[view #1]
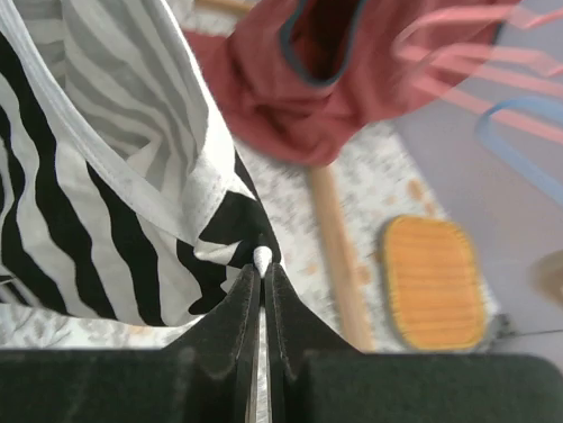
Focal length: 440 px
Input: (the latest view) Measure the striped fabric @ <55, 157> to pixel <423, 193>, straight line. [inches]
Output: around 25 in
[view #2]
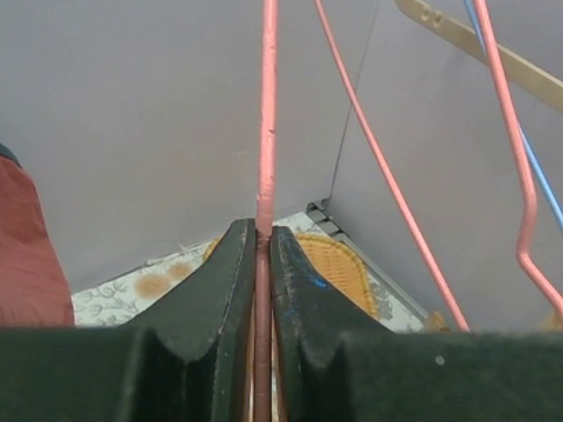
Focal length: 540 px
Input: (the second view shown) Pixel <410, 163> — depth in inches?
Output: around 27 in
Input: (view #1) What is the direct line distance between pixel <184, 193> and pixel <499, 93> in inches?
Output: around 25 in
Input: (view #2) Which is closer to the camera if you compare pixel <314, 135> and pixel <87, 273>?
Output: pixel <87, 273>
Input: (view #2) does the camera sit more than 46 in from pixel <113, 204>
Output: no
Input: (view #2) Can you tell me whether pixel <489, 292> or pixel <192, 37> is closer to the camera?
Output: pixel <192, 37>
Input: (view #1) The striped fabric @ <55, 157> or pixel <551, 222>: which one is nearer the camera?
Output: the striped fabric @ <55, 157>
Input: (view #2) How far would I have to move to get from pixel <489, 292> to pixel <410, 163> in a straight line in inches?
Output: around 7 in
